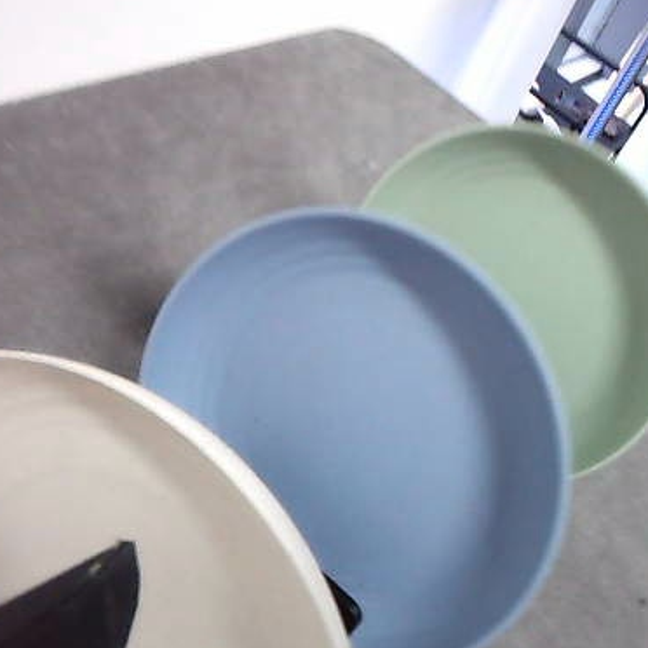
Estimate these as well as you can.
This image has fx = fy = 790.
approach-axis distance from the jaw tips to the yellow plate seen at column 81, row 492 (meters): 0.113
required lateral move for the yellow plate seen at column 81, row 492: left
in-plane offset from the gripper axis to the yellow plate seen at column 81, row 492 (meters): 0.104 left / 0.043 down
